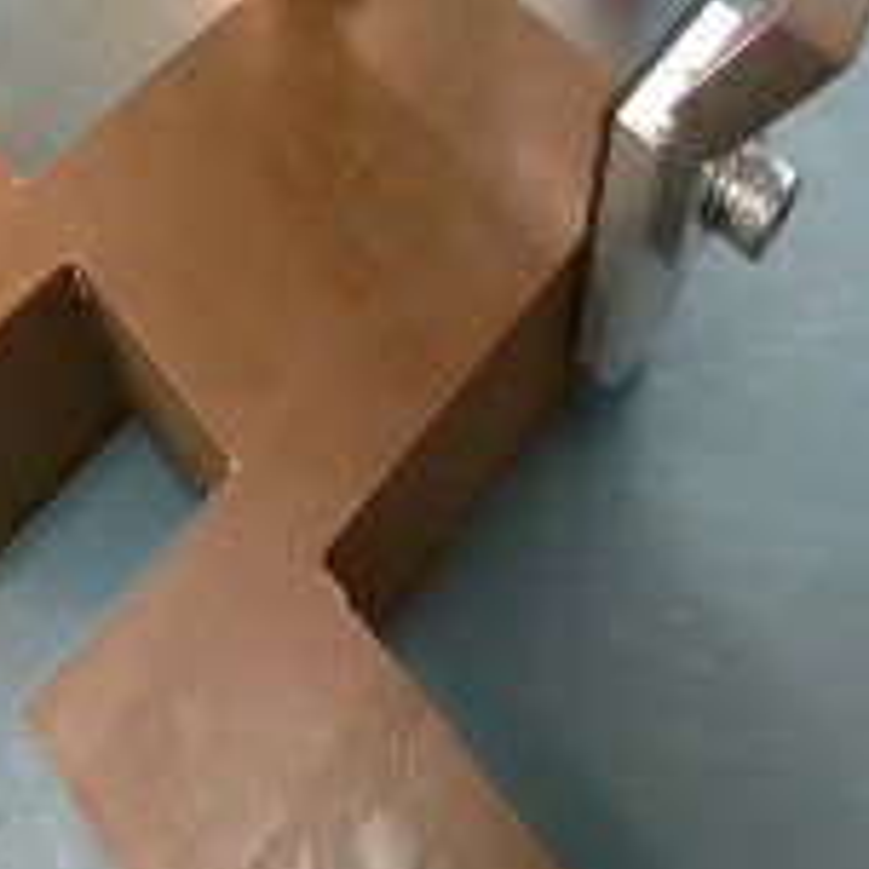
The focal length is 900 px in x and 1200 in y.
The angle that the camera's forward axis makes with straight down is 28 deg.
